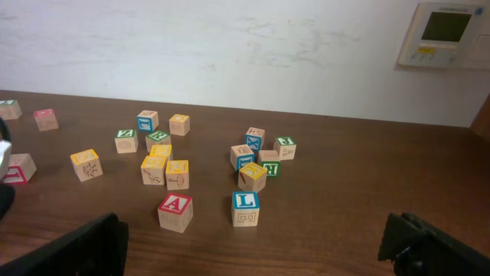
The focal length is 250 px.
Taken left-right from the claw, the cube at (174,207) is located 7.9 cm left.
